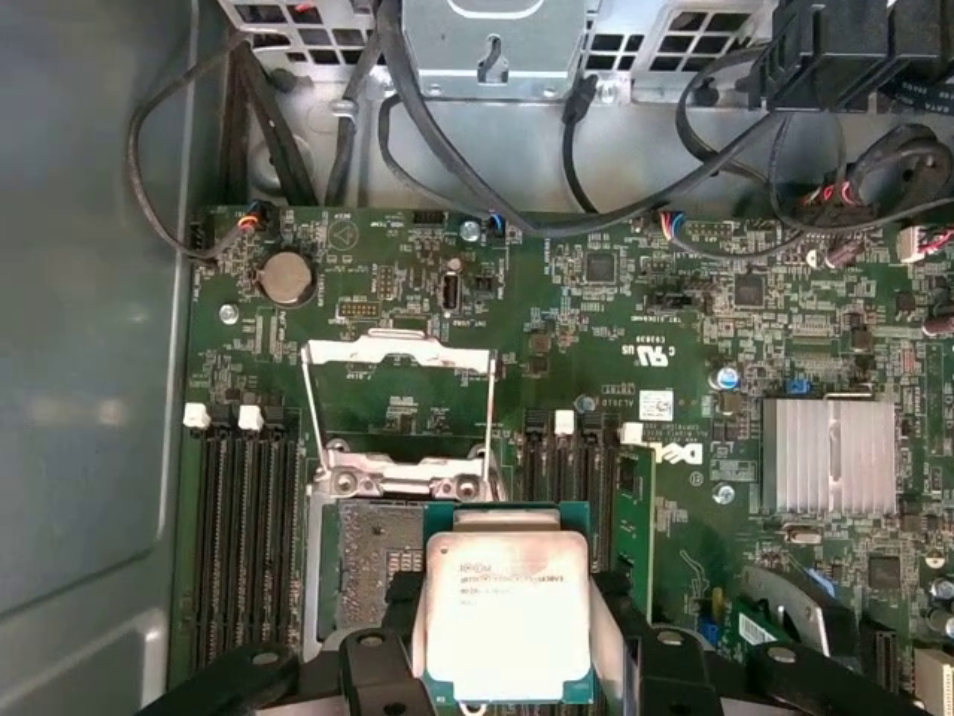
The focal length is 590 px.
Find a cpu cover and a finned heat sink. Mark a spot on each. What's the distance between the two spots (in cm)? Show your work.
Cpu cover: at (400, 348), depth ≈ 23.0 cm
Finned heat sink: at (828, 455), depth ≈ 21.3 cm
Offset in the image plane ≈ 16.2 cm
Depth offset = 23.0 − 21.3 = 1.7 cm
Distance = √(offset in the image plane² + depth offset²) = √(16.2² + 1.7²) = 16.3 cm
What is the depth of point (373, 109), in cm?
25.3
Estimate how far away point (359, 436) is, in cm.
23.0
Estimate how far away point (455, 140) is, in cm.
25.0
